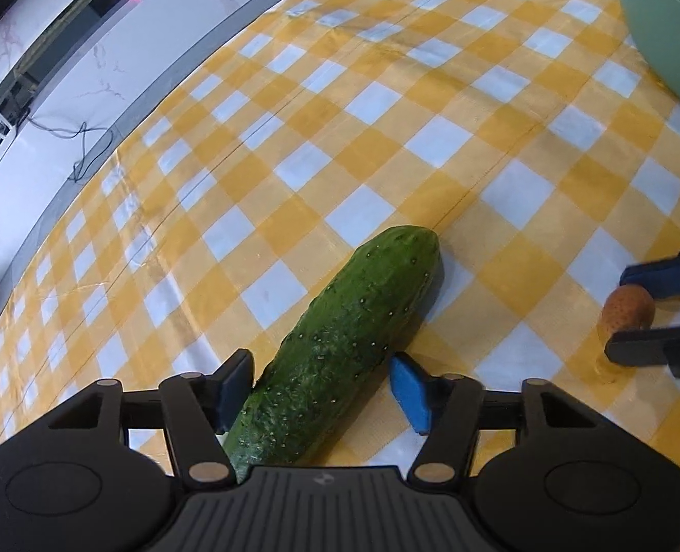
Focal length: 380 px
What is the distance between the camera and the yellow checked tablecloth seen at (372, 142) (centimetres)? 21.8cm
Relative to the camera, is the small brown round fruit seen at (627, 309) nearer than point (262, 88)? Yes
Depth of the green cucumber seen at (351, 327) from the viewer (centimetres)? 14.4cm
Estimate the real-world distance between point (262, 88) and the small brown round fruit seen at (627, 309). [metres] 0.288m
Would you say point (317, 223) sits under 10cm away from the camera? No
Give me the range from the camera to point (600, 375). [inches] 5.2in
